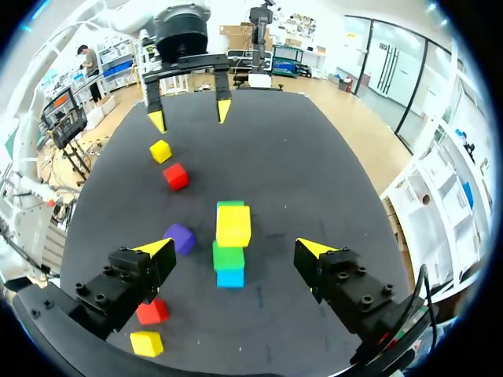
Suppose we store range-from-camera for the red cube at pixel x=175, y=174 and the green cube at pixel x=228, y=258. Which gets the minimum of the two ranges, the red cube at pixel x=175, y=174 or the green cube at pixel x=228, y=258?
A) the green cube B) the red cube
A
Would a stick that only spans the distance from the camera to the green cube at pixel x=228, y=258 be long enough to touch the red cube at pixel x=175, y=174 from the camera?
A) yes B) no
B
